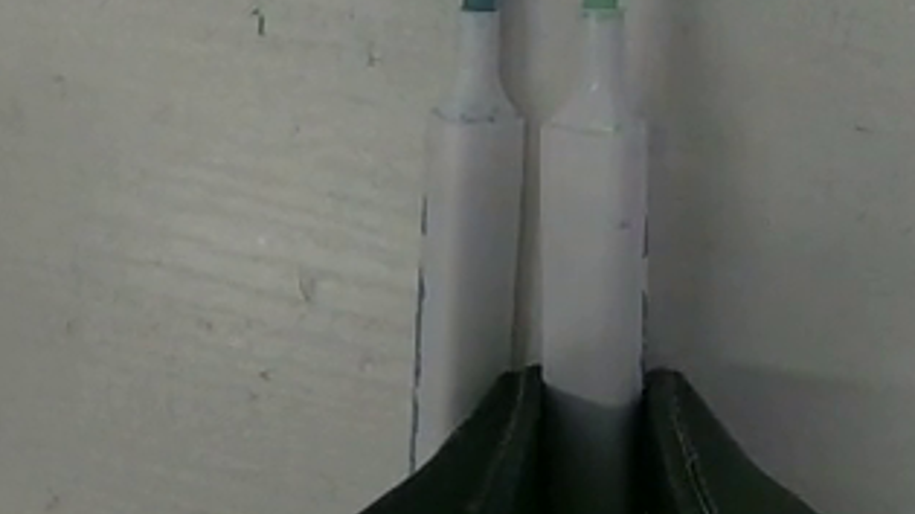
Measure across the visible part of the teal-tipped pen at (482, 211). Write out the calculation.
Physical span ≈ 1.3 cm
Edges: (422, 207), (523, 214)
Span in the image = √((523 − 422)² + (214 − 207)²) = 101 px
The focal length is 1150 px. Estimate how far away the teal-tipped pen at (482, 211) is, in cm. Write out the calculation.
Distance = focal length × physical span ÷ span in the image = 1150 × 1.3 ÷ 101 = 14.8 cm
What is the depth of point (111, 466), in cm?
16.8
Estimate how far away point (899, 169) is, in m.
0.140
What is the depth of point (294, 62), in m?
0.151
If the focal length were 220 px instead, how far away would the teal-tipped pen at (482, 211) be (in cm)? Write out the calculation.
Distance = focal length × physical span ÷ span in the image = 220 × 1.3 ÷ 101 = 2.8 cm
